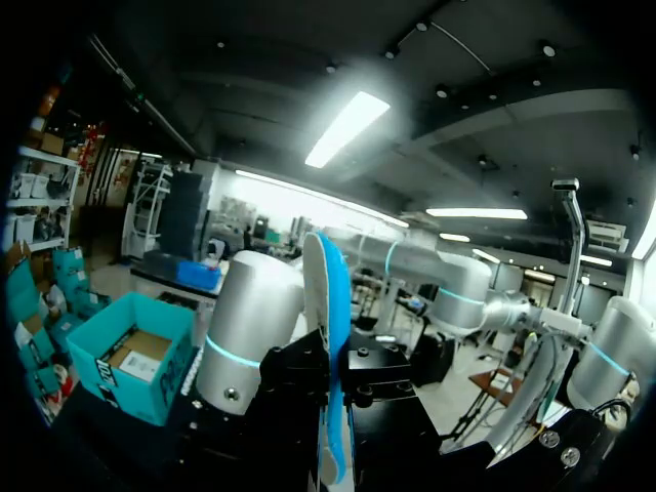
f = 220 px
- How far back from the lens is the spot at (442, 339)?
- 1931 mm
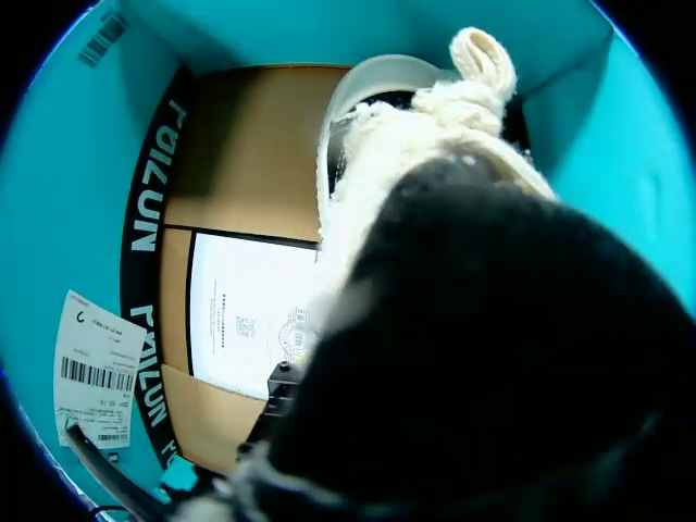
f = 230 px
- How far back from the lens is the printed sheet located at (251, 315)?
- 136 mm
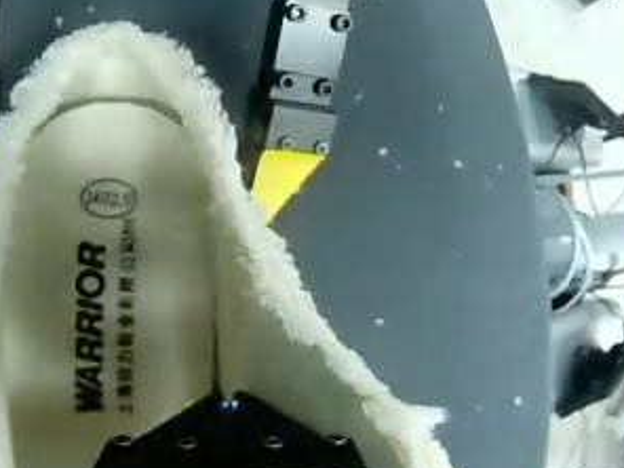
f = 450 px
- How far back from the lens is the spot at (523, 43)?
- 1512 mm
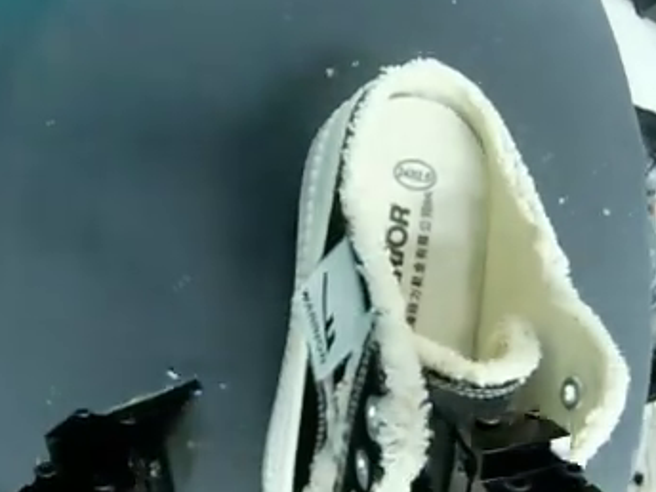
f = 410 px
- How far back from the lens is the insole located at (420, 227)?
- 139 mm
